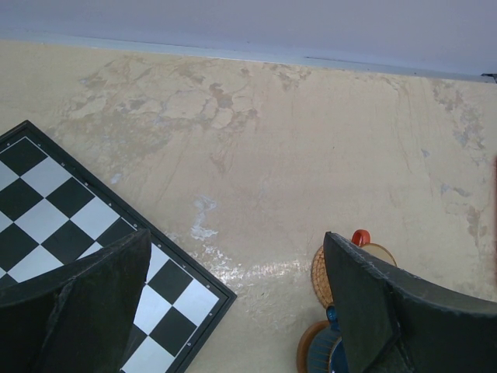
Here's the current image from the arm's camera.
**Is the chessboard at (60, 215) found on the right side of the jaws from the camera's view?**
Nope

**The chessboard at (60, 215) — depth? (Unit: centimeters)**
32 centimetres

